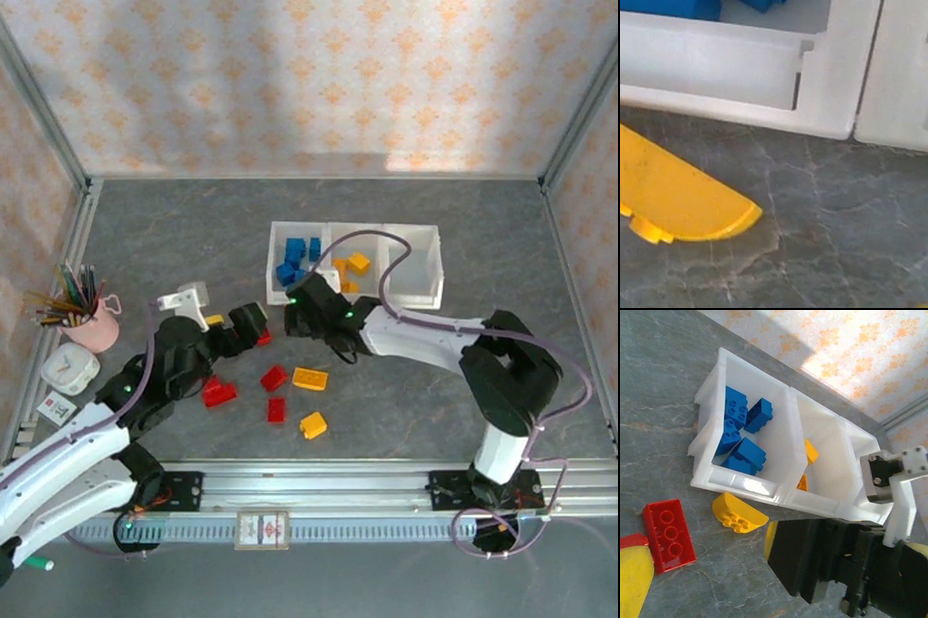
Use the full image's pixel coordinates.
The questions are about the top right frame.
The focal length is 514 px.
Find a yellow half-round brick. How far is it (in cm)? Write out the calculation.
Location: (656, 182)
Edge pixels: (627, 216), (665, 151)
Apparent size = √((665 − 627)² + (216 − 151)²) = 75 px
Physical size ≈ 2.1 cm
Distance = focal length × physical size / apparent size = 514 × 2.1 / 75 = 14.4 cm
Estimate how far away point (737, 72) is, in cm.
13.3
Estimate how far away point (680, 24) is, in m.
0.134
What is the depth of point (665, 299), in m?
0.164
